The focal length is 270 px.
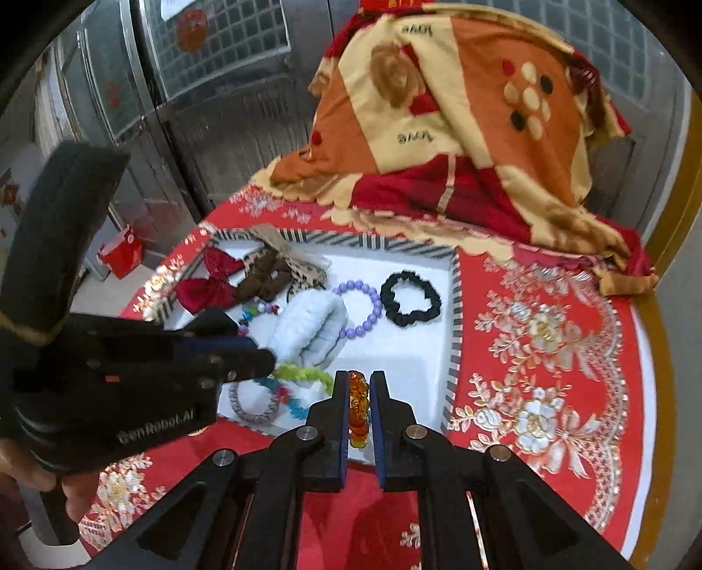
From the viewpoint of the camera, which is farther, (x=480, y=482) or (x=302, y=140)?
(x=302, y=140)

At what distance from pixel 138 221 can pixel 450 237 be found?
226.4 cm

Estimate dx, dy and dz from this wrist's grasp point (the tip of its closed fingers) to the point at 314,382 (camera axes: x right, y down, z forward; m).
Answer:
(-0.037, 0.029, 0.110)

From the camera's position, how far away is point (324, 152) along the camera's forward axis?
423mm

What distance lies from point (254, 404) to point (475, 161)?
434 mm

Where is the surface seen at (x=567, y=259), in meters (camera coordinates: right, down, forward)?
(0.305, -0.073, 0.294)

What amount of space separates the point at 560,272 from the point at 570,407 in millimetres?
192

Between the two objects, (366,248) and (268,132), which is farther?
(268,132)

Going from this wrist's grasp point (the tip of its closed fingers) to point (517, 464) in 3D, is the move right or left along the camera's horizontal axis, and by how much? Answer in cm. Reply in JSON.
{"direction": "right", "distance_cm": 4.3}

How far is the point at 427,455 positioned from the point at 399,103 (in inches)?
19.29

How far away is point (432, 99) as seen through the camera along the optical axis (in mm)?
332

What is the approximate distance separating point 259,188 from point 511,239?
46.8 cm

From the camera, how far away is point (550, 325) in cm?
24.8

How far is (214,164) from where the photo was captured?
0.846 metres

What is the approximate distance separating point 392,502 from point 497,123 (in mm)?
511

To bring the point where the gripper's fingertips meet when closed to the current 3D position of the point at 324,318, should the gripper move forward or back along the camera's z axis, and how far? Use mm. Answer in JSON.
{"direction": "forward", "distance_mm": 103}

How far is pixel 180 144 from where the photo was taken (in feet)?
2.626

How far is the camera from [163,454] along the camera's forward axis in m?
0.201

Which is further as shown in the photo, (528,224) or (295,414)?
(528,224)

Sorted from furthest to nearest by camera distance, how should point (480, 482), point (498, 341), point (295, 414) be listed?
1. point (498, 341)
2. point (295, 414)
3. point (480, 482)

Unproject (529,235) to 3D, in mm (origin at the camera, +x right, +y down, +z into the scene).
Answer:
(248, -107, 313)

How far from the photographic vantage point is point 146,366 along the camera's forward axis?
0.085 m

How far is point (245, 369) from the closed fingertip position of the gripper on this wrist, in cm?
6.7

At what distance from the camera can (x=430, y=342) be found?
0.253m

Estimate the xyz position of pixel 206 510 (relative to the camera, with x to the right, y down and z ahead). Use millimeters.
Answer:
(-33, 45, 42)

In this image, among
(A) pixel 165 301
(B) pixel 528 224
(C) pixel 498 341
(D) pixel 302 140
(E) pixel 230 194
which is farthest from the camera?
(E) pixel 230 194

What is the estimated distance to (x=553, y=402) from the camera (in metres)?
0.199
